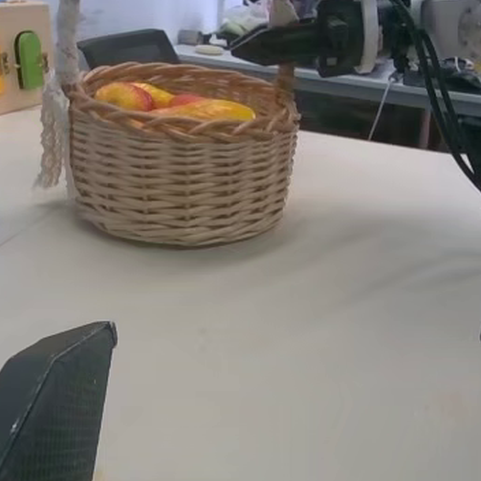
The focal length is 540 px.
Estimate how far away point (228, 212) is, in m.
0.410
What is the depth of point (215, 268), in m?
0.406
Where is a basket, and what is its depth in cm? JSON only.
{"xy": [176, 181], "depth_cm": 38.4}
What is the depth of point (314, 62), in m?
0.425
